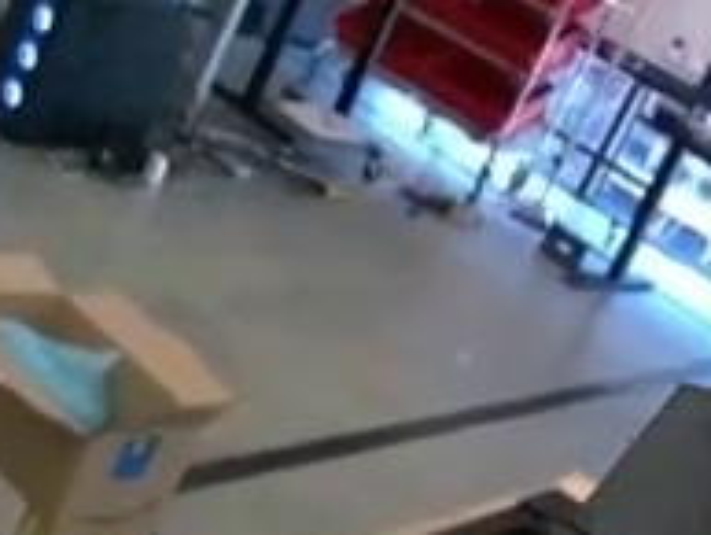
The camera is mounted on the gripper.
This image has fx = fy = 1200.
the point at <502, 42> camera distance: 5125 millimeters.
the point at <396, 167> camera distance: 5024 millimeters.
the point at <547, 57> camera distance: 5083 millimeters.
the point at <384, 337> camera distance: 3496 millimeters.
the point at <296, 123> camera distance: 4925 millimeters.
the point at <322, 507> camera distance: 2540 millimeters.
